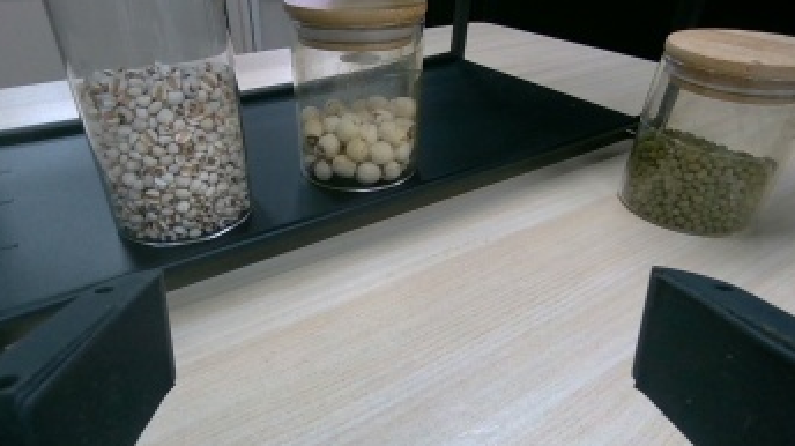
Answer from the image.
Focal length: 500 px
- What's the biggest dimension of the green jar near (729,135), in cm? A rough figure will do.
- 10 cm
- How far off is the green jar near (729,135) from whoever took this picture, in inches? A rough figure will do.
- 10 in
